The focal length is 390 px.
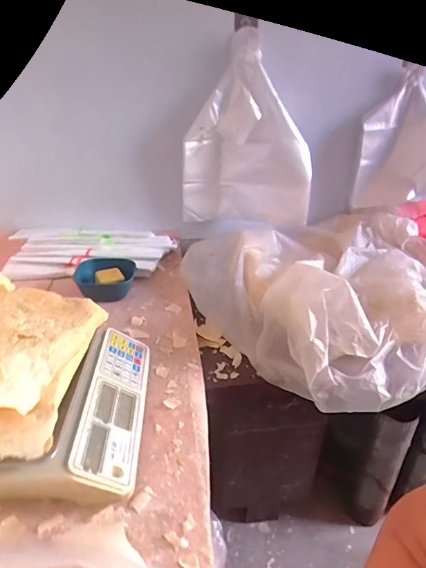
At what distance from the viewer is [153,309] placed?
38.87 inches

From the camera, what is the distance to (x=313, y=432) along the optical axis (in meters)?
1.093

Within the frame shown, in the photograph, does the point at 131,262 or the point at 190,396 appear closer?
the point at 190,396

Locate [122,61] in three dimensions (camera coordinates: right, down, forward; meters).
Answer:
(-0.249, -0.613, 1.081)

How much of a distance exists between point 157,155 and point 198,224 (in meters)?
0.257

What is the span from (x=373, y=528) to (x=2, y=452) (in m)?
1.271

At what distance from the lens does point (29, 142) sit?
1261mm

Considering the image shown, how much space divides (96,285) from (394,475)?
1041 millimetres

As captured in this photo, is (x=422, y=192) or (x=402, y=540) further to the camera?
(x=422, y=192)

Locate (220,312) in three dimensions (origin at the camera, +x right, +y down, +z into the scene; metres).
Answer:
(0.019, 0.067, 0.920)

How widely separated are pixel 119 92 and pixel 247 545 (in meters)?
1.421

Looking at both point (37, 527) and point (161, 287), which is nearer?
point (37, 527)

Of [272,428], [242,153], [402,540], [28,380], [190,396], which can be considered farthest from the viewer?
[242,153]

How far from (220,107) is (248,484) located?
3.655 ft

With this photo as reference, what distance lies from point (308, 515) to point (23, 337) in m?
1.170

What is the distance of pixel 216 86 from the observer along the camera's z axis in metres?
1.102

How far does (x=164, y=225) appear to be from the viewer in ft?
4.351

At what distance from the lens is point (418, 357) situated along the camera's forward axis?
2.704ft

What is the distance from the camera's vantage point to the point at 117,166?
124.9 centimetres

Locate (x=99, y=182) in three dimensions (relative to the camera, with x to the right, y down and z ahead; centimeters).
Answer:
(-37.4, -33.5, 129.6)

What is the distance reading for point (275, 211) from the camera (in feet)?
4.080

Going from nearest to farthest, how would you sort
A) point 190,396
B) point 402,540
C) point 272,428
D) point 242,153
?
point 402,540 < point 190,396 < point 272,428 < point 242,153

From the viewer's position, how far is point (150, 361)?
2.575 feet
